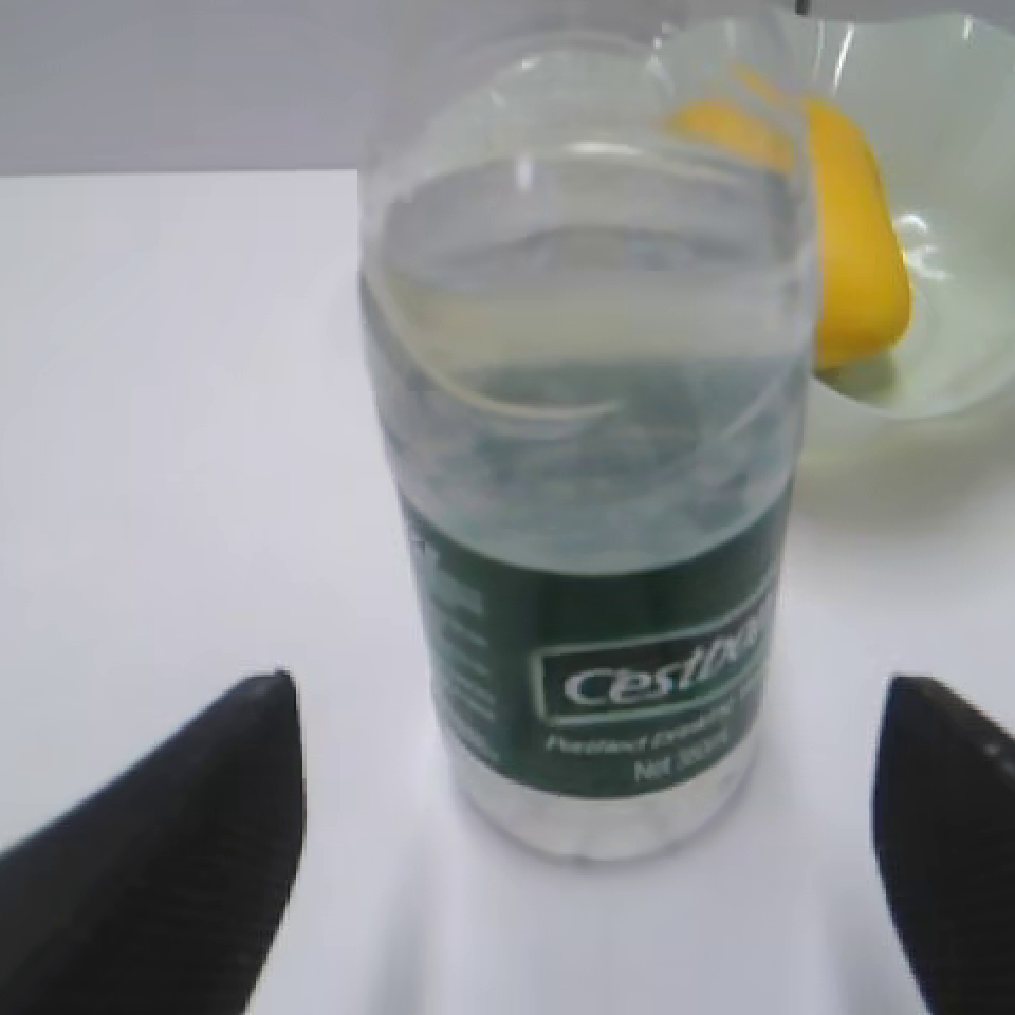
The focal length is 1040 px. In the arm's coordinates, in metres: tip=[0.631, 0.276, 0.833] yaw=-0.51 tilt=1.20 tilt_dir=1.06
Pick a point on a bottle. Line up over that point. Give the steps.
Bottle: pixel (593, 487)
Where the gripper would land: (570, 992)
Gap right in the image ≈ 0.001 m
Gap up in the image ≈ 0.025 m
Image right, in the arm's axes = (cos(yaw), sin(yaw)) = (cos(-0.51), sin(-0.51)) = (0.873, -0.488)
Image up, in the arm's axes = (-sin(yaw), cos(yaw)) = (0.488, 0.873)
Move = gap right × image right + gap up × image up = 0.001 × (0.873, -0.488) + 0.025 × (0.488, 0.873) = (0.013, 0.021) m
Goal = tip + move = (0.631, 0.276) + (0.013, 0.021) = (0.644, 0.297) m
Distance to move = √(0.013² + 0.021²) = 0.025 m
Lined up before the move (within 0.02 m)? 0.025 ≥ 0.02, so no
